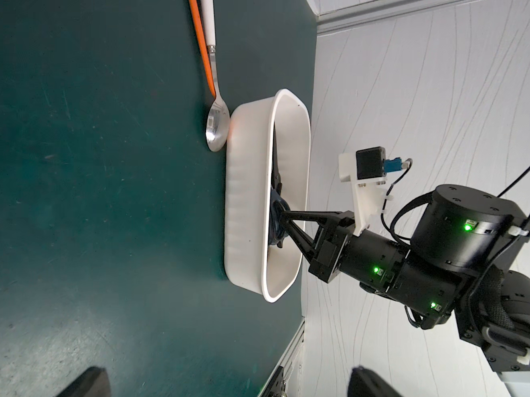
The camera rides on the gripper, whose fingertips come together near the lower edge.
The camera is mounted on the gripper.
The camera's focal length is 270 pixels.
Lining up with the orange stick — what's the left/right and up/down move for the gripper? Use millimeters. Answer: 22 mm to the left, 98 mm up
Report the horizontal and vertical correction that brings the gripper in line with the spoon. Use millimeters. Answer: 15 mm to the left, 49 mm up
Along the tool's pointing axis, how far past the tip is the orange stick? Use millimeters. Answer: 248 mm
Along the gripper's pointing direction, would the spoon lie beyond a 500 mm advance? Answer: no
